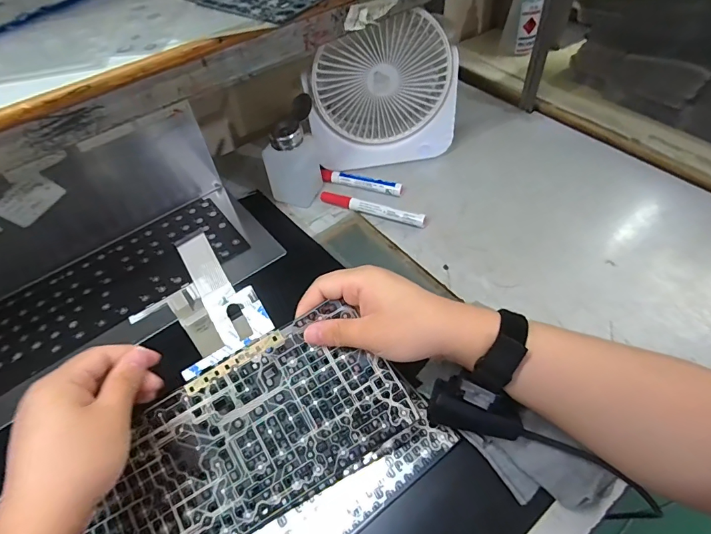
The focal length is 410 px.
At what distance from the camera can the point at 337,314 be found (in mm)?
346

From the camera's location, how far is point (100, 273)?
1.617ft

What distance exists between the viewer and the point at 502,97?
685 mm

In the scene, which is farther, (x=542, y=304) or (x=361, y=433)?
(x=542, y=304)

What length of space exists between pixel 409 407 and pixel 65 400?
24.0cm

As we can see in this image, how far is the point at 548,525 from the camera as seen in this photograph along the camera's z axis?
30.0cm

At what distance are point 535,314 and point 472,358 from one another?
0.466 feet

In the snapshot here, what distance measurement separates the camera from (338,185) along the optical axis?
22.18 inches

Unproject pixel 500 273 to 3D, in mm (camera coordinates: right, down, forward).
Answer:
(159, 7, 447)

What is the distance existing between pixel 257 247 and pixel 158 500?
0.908 ft

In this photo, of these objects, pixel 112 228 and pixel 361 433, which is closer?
pixel 361 433

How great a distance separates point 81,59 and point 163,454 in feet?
0.97

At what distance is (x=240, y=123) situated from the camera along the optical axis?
67.5 centimetres

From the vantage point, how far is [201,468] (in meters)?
0.32

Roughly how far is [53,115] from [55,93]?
0.02 meters

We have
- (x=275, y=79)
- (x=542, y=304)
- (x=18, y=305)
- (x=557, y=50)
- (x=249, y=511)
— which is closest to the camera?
(x=249, y=511)

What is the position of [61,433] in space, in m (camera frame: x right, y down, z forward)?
(-0.180, 0.102, 0.250)

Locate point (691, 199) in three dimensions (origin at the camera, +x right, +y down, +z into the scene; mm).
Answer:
(404, -81, 491)

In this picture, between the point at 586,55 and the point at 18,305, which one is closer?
the point at 18,305

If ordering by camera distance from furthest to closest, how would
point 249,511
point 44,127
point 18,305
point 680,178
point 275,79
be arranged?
point 275,79 > point 680,178 > point 18,305 > point 249,511 > point 44,127

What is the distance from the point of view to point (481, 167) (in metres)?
0.56

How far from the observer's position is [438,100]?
1.709ft

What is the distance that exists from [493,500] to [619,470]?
96 mm
